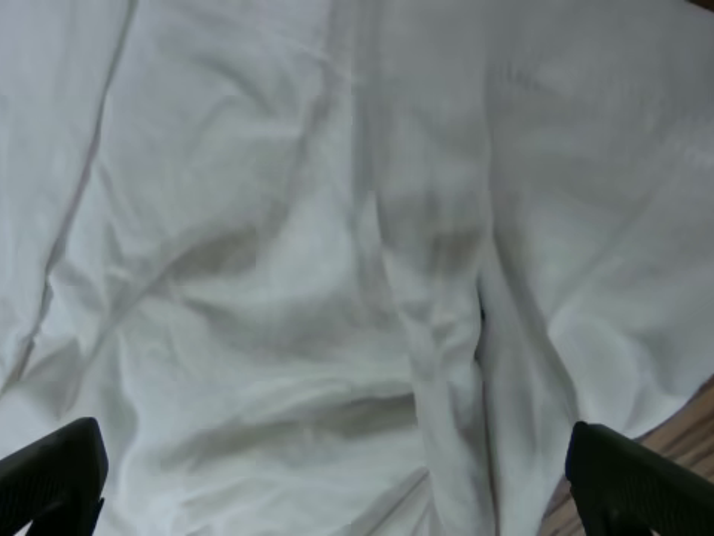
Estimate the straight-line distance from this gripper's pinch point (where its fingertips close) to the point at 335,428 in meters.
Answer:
0.078

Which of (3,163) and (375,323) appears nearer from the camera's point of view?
(375,323)

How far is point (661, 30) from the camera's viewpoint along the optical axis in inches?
3.94

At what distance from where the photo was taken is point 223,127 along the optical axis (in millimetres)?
148

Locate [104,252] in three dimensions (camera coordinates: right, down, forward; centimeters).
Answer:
(-10.0, -0.6, 18.7)

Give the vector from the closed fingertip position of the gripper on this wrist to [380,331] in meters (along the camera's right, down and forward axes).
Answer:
(0.009, -0.015, 0.055)

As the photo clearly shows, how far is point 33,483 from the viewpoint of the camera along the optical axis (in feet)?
0.234

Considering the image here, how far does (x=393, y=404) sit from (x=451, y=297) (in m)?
0.044

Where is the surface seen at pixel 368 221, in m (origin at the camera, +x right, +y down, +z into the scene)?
(0.003, -0.013, 0.139)

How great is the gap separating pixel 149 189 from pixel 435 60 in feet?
0.353

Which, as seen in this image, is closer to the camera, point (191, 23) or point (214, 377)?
point (191, 23)

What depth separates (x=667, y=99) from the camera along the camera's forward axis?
0.104m

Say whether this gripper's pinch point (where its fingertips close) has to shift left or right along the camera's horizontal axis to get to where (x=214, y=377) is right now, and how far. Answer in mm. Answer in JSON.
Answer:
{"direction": "left", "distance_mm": 53}

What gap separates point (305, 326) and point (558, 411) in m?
0.080

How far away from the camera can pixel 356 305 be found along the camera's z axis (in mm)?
150

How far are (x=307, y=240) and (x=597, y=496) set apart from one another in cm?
9.9

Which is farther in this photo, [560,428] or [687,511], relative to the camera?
[560,428]

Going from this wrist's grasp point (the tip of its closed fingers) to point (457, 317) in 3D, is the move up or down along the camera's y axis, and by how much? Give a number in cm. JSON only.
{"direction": "up", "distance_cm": 2.0}

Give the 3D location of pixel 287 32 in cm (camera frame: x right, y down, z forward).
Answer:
(-1.9, -6.4, 13.0)

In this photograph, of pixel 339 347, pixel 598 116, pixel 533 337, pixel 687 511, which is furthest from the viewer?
pixel 339 347

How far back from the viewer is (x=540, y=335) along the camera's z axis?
13.1 centimetres

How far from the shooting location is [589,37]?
10.5cm

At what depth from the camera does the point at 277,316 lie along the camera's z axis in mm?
163

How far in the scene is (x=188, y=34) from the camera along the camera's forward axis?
0.143m

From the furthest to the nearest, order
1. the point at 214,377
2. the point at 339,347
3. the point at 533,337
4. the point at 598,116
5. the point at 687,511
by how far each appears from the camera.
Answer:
the point at 214,377, the point at 339,347, the point at 533,337, the point at 598,116, the point at 687,511

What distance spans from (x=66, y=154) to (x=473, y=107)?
151mm

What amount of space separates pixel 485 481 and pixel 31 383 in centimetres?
22.4
